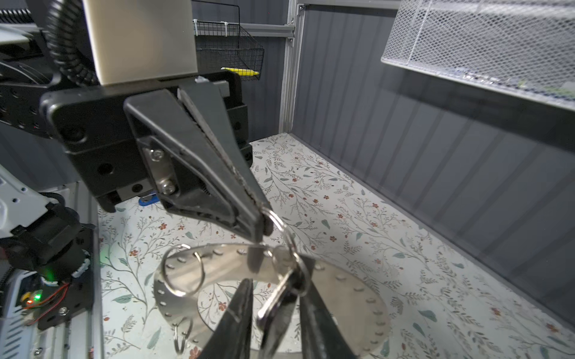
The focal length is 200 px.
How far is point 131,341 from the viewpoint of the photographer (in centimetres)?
32.9

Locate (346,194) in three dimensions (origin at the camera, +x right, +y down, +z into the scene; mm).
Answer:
(220, 57, 638)

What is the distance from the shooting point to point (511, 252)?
45.2 cm

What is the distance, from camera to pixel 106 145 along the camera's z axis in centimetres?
9.7

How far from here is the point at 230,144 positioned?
0.092 meters

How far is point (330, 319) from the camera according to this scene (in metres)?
0.068

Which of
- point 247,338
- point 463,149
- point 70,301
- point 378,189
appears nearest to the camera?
point 247,338

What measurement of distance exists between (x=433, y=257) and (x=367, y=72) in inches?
19.53

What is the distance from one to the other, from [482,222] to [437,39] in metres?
0.406

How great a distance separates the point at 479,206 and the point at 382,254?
0.248 m

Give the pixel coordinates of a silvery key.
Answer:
(280, 306)

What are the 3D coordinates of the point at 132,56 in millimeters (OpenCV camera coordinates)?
(-75, -58, 105)

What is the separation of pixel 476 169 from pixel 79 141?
656 mm

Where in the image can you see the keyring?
[305,273]

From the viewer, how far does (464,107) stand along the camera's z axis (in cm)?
44.4

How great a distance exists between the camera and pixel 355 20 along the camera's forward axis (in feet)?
1.902

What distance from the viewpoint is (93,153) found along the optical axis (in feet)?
0.326

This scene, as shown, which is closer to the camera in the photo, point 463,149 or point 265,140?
point 463,149

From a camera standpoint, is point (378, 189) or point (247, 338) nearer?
point (247, 338)
